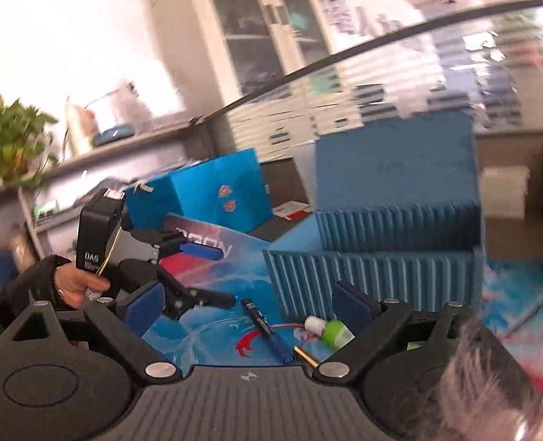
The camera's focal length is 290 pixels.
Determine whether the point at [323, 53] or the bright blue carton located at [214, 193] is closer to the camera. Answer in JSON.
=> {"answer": "bright blue carton located at [214, 193]"}
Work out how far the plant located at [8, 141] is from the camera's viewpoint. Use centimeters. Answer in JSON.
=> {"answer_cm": 64.7}
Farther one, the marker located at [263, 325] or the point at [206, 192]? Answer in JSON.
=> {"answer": "point at [206, 192]"}
